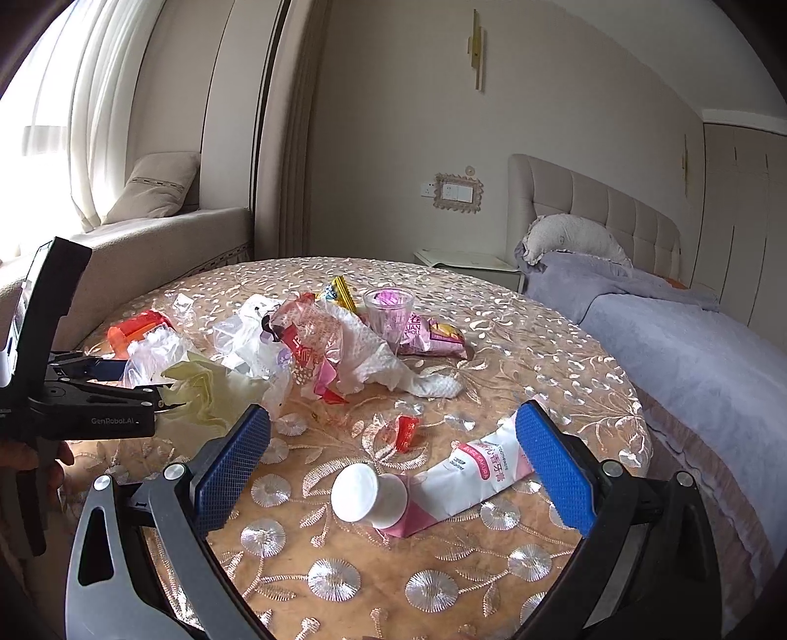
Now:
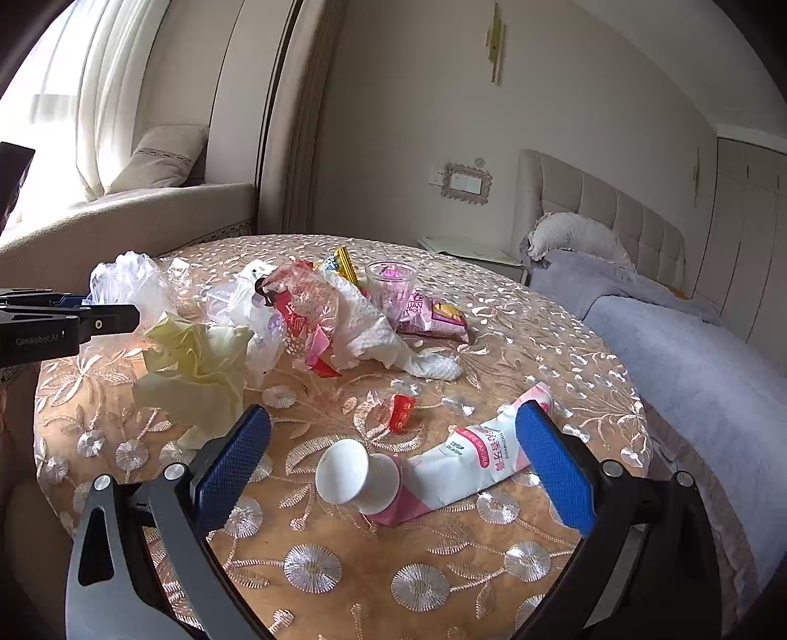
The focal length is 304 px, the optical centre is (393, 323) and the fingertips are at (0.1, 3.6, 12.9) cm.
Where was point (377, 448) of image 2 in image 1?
[386, 467]
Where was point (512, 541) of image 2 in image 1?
[514, 545]
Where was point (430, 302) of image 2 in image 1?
[428, 323]
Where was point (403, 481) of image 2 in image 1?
[411, 496]
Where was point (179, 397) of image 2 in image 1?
[193, 434]
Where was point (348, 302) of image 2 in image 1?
[350, 331]
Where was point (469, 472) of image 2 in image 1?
[471, 485]
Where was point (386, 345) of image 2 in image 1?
[389, 370]
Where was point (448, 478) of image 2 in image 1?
[452, 491]
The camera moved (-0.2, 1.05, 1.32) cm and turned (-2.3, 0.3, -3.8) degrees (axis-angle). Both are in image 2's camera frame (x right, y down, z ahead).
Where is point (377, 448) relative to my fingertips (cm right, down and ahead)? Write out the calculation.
Same point in image 1: (386, 467)
Lens distortion: small
Without the rotation = (386, 467) rotated by (2.3, -0.3, 3.8) degrees = (376, 452)
Shift in y = 452 - 448 = 4 px, too small to triangulate
Estimated depth ≈ 16.6 cm
Right of the camera ≈ -0.9 cm
Down from the camera ≈ 7.2 cm
Offset = (right, down, depth) - fingertips = (-0.9, 7.2, 16.6) - (0.1, 3.6, 12.9) = (-1.0, 3.6, 3.7) cm
If I closed now, would that point be between the fingertips? no
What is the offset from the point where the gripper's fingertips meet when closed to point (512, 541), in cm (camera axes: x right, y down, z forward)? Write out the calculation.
Same point in image 1: (514, 545)
Lens distortion: too large to triangulate
Estimated depth ≈ 11.2 cm
Right of the camera ≈ 5.9 cm
Down from the camera ≈ 10.7 cm
Offset = (right, down, depth) - fingertips = (5.9, 10.7, 11.2) - (0.1, 3.6, 12.9) = (5.8, 7.1, -1.7) cm
If I closed now, would that point be between the fingertips? no
